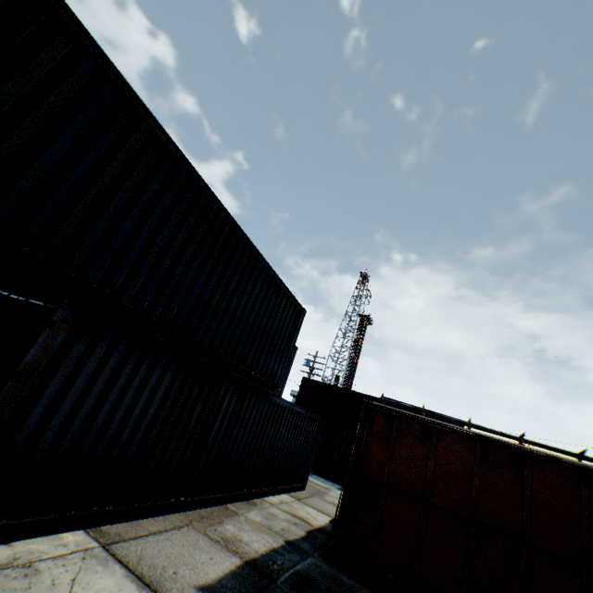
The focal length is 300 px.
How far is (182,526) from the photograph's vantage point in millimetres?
5730

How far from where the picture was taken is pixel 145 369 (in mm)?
5211

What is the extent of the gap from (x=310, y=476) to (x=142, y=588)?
573 inches

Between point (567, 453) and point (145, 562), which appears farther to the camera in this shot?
point (567, 453)

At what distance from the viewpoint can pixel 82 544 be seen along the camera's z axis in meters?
4.21

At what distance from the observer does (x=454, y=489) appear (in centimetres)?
629

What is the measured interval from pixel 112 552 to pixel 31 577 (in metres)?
1.11

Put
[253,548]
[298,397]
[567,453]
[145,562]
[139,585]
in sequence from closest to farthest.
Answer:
[139,585] < [145,562] < [253,548] < [567,453] < [298,397]

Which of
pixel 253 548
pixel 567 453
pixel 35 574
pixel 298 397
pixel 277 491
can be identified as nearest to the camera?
pixel 35 574

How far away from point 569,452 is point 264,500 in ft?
26.8

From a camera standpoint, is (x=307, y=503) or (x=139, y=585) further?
(x=307, y=503)

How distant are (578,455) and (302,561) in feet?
21.8

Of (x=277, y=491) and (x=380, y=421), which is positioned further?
(x=277, y=491)

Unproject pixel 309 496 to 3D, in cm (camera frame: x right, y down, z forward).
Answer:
(54, 805, 1195)

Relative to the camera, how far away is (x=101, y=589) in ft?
11.6

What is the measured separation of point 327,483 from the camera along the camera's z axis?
16.4 meters

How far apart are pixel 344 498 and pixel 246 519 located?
97.5 inches

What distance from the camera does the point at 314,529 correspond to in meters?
8.26

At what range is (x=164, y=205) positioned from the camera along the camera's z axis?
16.7 feet

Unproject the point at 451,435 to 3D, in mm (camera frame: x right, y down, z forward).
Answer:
(3531, 3173, 6746)

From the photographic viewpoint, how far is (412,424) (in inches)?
279

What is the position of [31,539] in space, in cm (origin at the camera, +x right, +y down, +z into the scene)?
(-351, 323, 394)

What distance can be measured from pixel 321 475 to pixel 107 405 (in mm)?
17038
